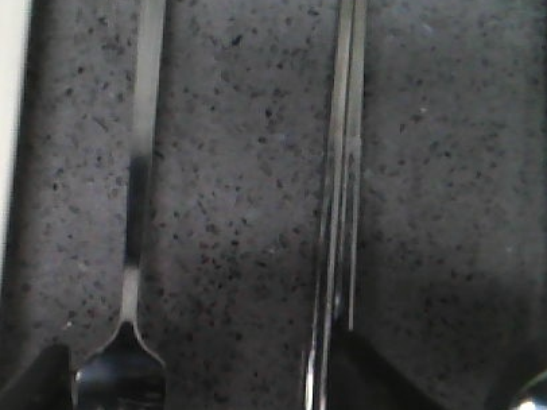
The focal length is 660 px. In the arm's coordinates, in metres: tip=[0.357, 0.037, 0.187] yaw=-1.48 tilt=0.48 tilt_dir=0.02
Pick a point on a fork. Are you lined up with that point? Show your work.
Fork: pixel (121, 376)
Spot straight below the gripper: (195, 348)
Gap right in the picture ≈ -0.020 m
Gap up in the picture ≈ -0.006 m
Picture right, in the arm's axes = (cos(yaw), sin(yaw)) = (cos(-1.48), sin(-1.48)) = (0.091, -0.996)
Picture up, in the arm's axes = (-sin(yaw), cos(yaw)) = (0.996, 0.091)
Move = gap right × picture right + gap up × picture up = -0.020 × (0.091, -0.996) + (-0.006) × (0.996, 0.091) = (-0.008, 0.019) m
Target = tip + move = (0.357, 0.037) + (-0.008, 0.019) = (0.349, 0.056) m
Distance to move = √((-0.008)² + 0.019²) = 0.021 m
Lined up (within 0.02 m)? 0.021 ≥ 0.02, so no
